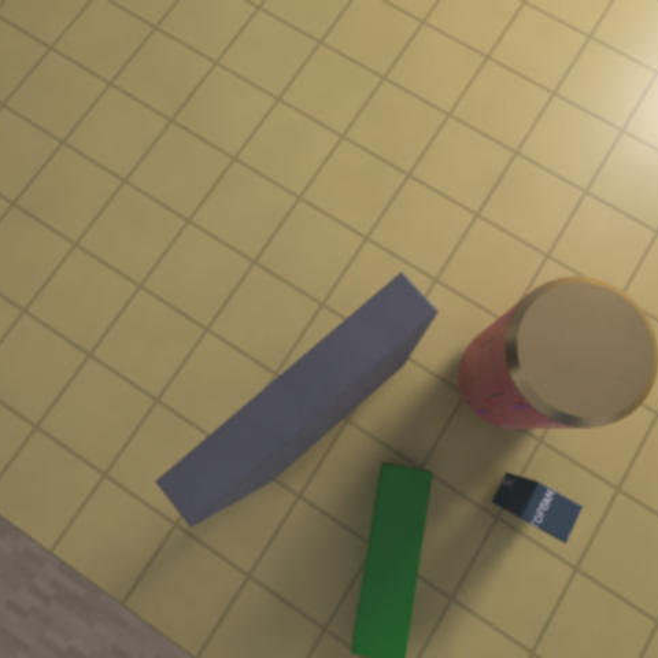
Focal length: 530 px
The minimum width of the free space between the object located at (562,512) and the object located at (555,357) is 1.1in.
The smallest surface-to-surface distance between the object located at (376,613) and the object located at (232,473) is 1.4in.
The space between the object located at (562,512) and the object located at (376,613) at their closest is 1.6in.
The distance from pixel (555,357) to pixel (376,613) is 7.2in.
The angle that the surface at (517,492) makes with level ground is 90°.
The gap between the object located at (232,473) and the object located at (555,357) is 1.4in.
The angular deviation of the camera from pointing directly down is 11°.
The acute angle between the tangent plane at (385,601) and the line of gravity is 90°.
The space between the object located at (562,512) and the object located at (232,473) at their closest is 3.6in.
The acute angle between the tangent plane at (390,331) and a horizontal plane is 0°.
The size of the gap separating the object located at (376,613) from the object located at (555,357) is 1.8in.
